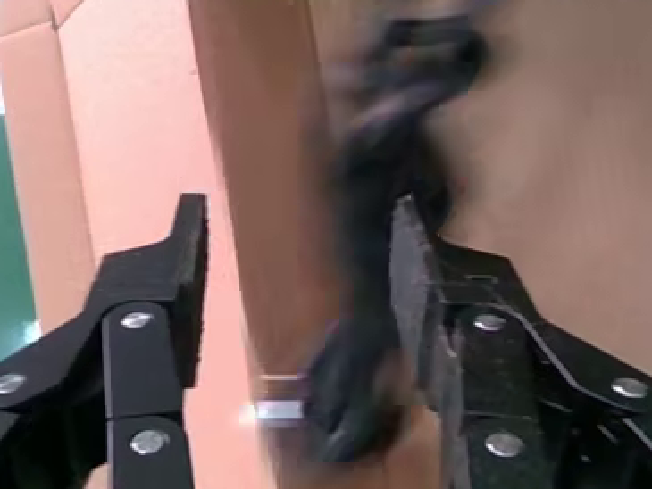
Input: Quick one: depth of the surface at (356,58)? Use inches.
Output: 10.7
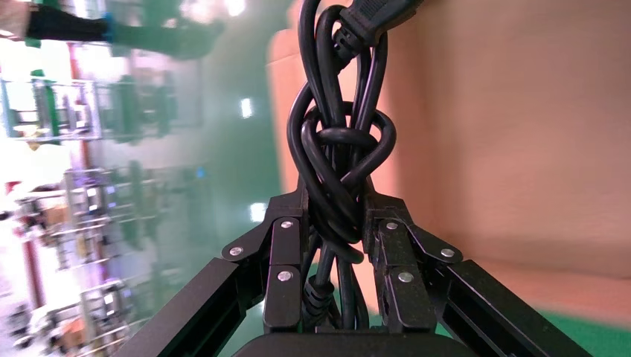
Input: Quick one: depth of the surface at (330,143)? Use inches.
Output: 5.5
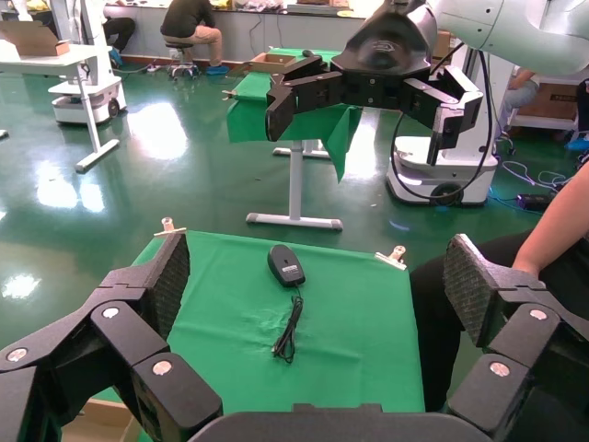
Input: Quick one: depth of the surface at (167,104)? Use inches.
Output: 144.1
